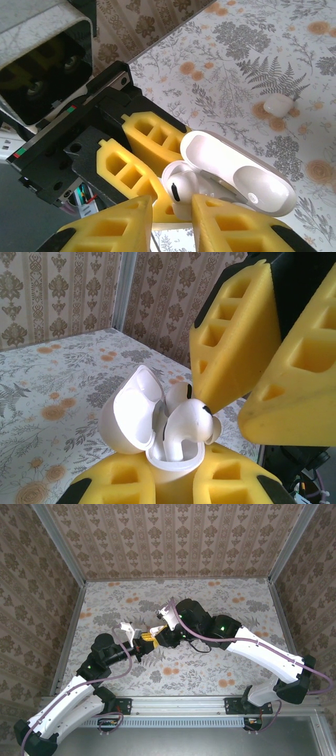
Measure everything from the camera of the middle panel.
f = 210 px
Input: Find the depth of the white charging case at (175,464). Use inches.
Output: 2.7 inches
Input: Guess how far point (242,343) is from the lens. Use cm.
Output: 8.3 centimetres
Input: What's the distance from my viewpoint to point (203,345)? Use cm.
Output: 8.7 centimetres
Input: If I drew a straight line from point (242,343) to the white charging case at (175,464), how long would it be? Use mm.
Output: 53 millimetres
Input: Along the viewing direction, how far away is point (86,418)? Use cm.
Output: 45.1 centimetres
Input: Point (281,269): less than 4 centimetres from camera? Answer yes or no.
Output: no
